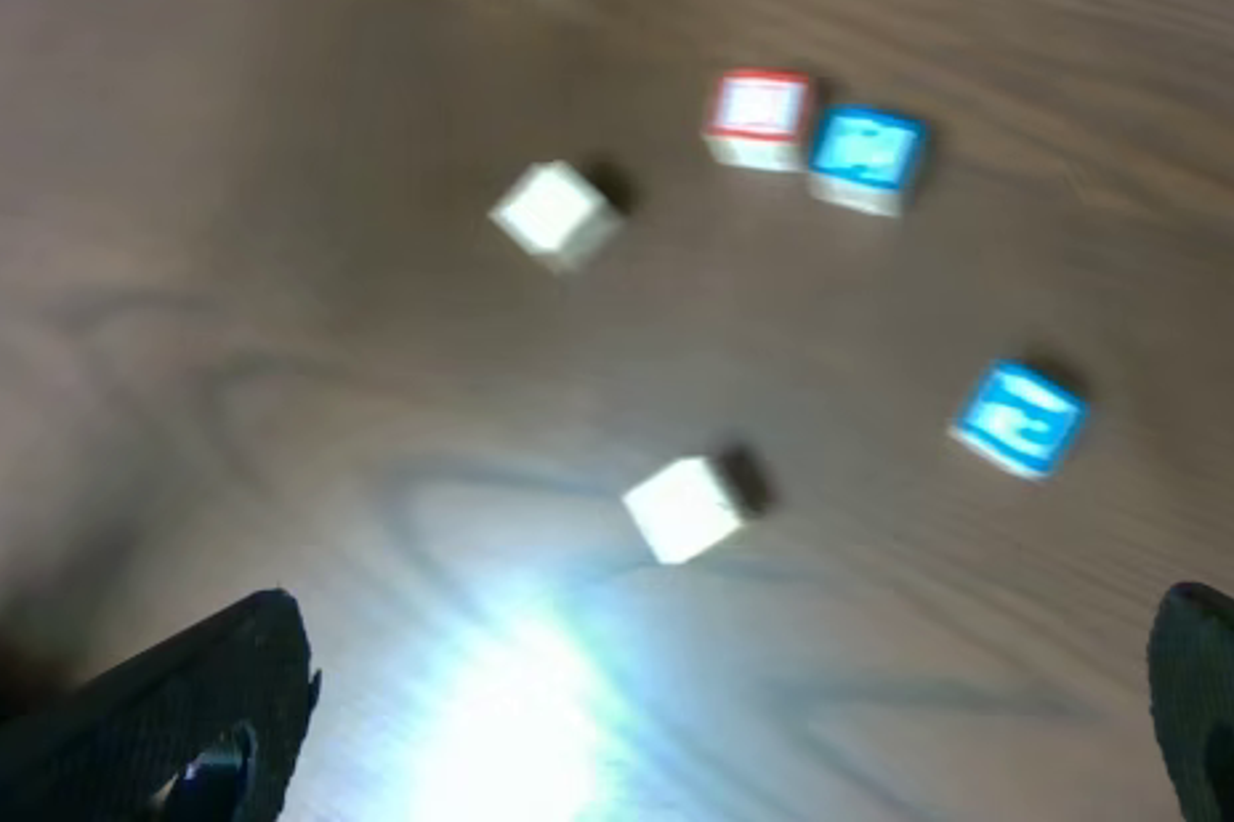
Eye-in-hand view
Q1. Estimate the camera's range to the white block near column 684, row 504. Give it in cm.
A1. 31.8 cm

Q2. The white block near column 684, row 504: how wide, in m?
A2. 0.036 m

